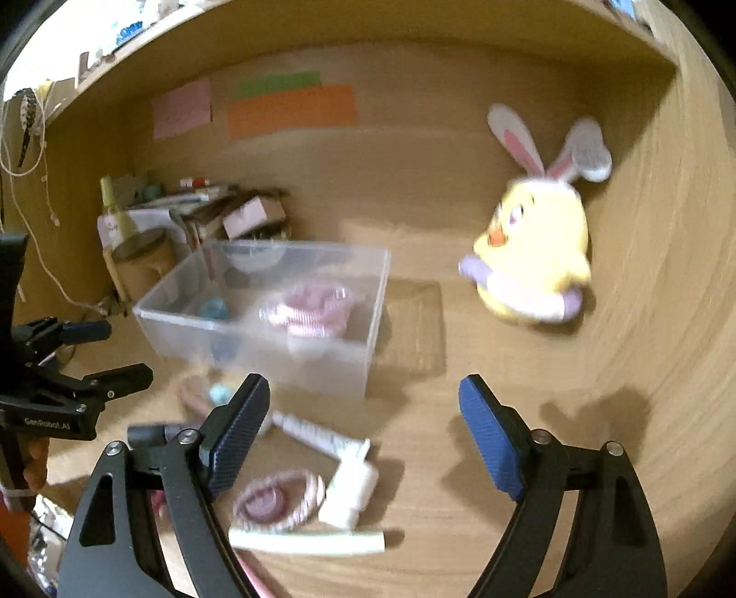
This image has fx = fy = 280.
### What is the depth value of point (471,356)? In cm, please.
28.8 cm

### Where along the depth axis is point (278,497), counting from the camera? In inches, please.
6.5 in

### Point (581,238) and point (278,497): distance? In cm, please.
35.8 cm

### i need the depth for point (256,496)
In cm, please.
16.3 cm

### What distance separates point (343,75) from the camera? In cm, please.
28.7 cm

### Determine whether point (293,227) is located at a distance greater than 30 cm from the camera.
yes

